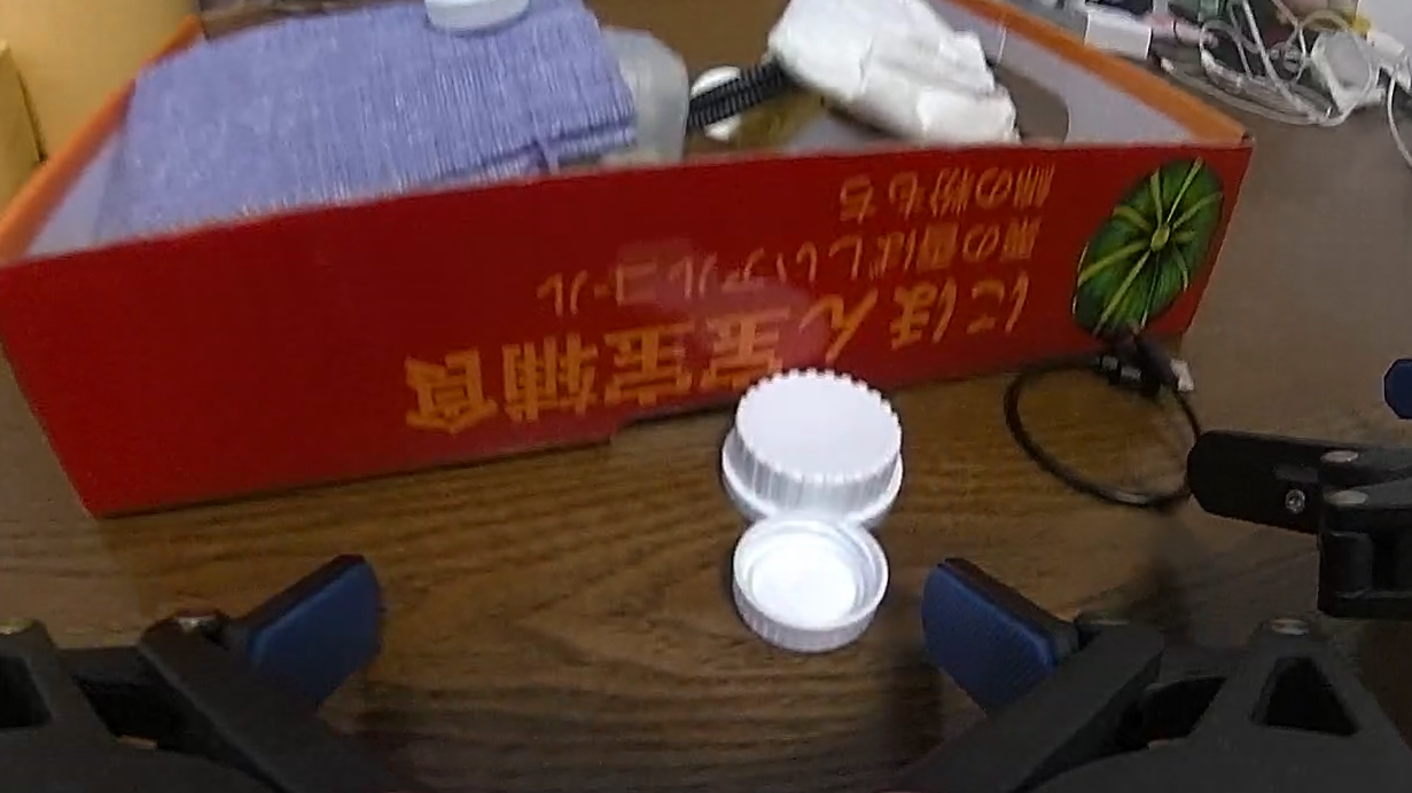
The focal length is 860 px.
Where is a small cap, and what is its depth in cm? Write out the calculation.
Pixel: (809, 587)
Opposite edges: (731, 586), (887, 586)
Size in the image = 887 − 731 = 156 px
Physical size ≈ 3.0 cm
Depth = focal length × physical size ÷ size in the image = 860 × 3.0 ÷ 156 = 16.5 cm
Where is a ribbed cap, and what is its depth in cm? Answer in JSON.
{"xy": [812, 463], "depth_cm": 17.4}
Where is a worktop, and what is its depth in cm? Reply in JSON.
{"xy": [79, 603], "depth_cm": 15.4}
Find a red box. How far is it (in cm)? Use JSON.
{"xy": [538, 318], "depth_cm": 17.1}
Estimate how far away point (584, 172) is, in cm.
15.3
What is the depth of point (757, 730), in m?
0.14
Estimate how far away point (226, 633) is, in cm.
9.9
